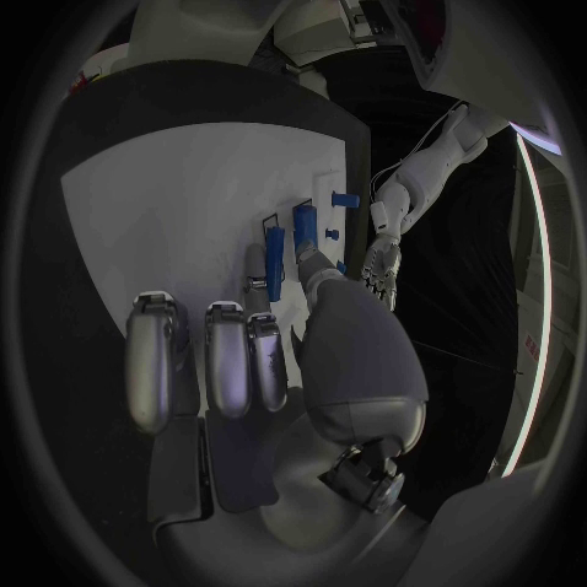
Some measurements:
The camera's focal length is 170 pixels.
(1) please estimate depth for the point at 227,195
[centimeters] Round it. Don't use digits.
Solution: Eleven centimetres.
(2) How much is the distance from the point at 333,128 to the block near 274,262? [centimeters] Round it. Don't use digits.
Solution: Twenty-four centimetres.
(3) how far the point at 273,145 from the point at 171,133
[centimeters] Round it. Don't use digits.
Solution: Nine centimetres.
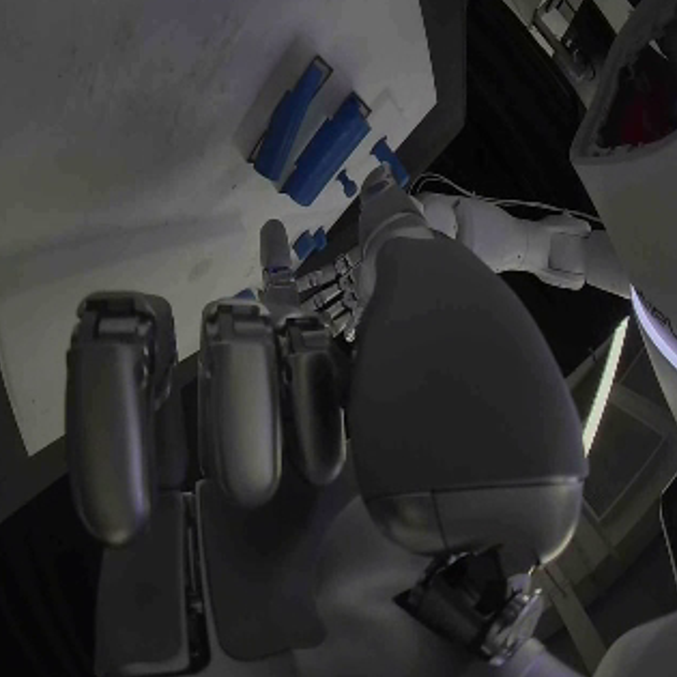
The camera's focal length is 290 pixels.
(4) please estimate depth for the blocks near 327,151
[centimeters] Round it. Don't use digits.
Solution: Fifteen centimetres.
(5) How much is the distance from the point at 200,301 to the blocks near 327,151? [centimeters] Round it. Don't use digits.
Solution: Fifteen centimetres.
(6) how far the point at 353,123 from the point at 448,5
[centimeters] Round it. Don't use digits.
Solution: Thirteen centimetres.
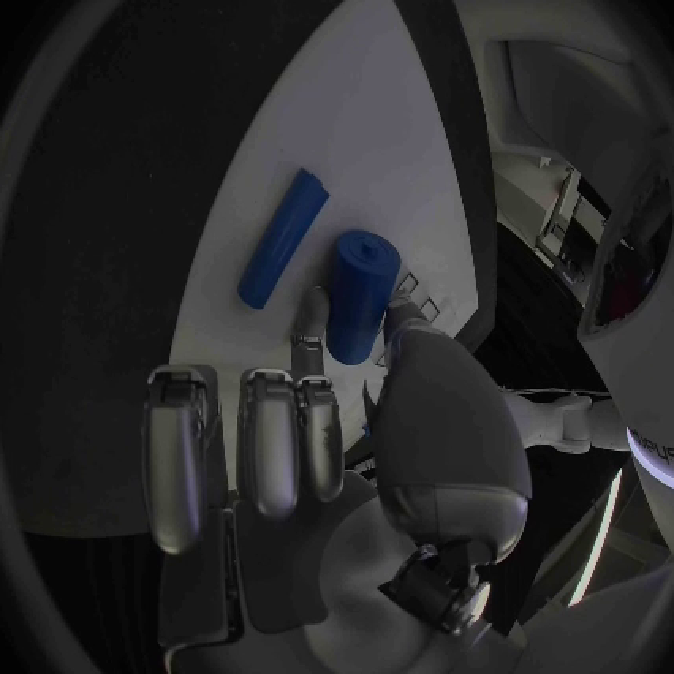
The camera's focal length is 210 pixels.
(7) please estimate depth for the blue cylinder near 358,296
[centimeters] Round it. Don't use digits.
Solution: Ten centimetres.
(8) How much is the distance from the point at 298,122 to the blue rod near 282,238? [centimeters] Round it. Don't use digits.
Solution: Four centimetres.
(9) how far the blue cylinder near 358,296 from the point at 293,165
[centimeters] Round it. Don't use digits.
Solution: Six centimetres.
